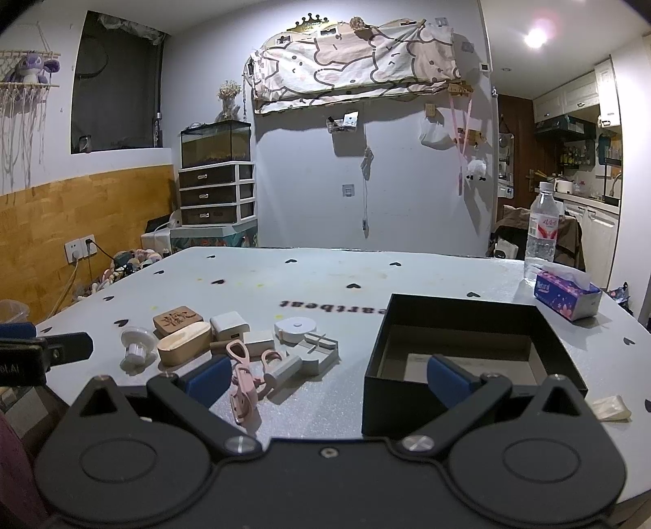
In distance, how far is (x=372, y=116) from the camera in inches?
46.16

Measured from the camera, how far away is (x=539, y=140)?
253.5 centimetres

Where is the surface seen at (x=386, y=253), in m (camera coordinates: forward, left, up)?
(0.788, -0.143, 0.077)

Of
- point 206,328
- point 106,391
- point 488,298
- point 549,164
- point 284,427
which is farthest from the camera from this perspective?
point 549,164

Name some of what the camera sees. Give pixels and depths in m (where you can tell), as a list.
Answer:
- clear water bottle (540, 232)
- glass tank (216, 142)
- purple tissue box (568, 293): 0.399 m

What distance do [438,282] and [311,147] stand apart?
0.98 metres

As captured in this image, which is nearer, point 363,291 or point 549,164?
point 363,291

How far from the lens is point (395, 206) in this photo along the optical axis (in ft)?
4.26

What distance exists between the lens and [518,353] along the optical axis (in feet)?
1.10

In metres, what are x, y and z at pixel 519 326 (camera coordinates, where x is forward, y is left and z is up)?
(0.333, -0.239, -0.056)

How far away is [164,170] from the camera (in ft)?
4.68

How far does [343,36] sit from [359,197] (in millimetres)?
787

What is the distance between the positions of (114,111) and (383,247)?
5.073ft

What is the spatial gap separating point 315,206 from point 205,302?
3.170 ft

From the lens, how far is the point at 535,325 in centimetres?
30.8

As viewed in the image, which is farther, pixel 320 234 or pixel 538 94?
pixel 538 94

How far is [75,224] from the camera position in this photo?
92.1cm

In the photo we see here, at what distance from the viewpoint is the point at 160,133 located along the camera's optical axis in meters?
1.40
